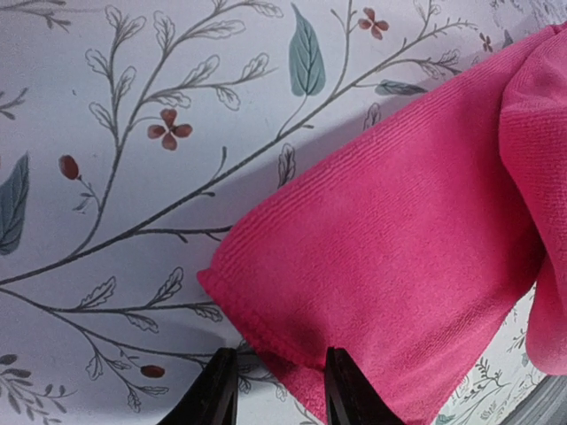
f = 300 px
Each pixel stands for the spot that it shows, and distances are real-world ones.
dist the point at (179, 252) to the point at (275, 411) ... 7.5 cm.
distance the point at (42, 140) to the point at (322, 373) ... 12.2 cm.
d(the point at (477, 184), the point at (102, 185)) ... 14.3 cm.
distance camera to the point at (275, 411) ... 10.3 cm.
distance from camera to the point at (42, 140) ... 7.0 cm.
